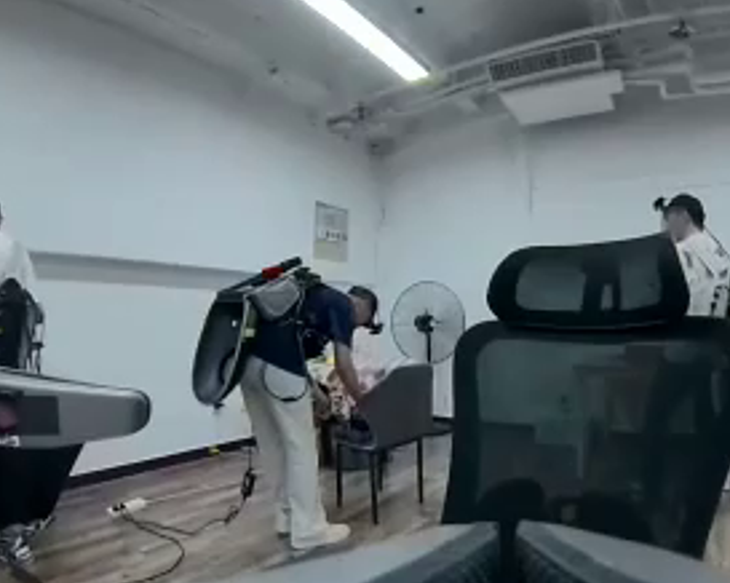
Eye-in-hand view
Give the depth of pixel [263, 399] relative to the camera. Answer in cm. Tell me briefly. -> The range from the camera to pixel [263, 399] is 175.1 cm.
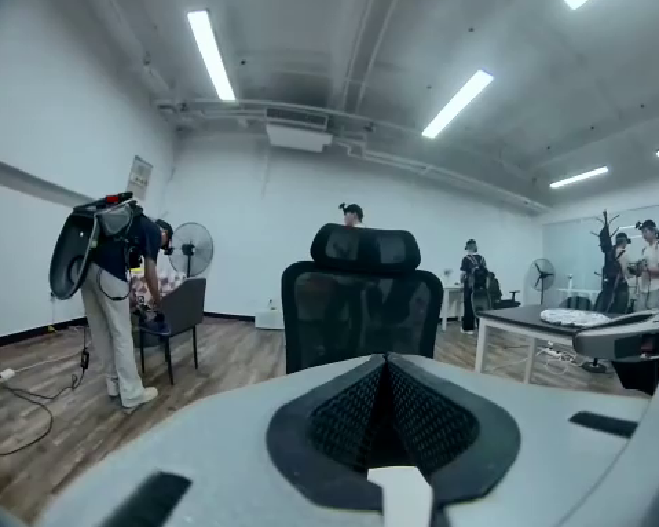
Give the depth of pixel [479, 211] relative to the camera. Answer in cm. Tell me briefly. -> The range from the camera to pixel [479, 211] is 345.1 cm.
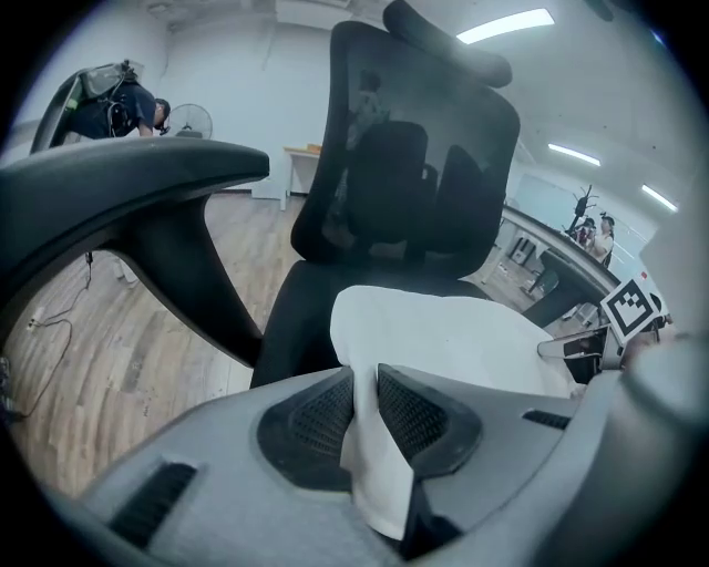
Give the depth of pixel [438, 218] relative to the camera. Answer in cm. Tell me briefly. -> The range from the camera to pixel [438, 218] is 31.8 cm.
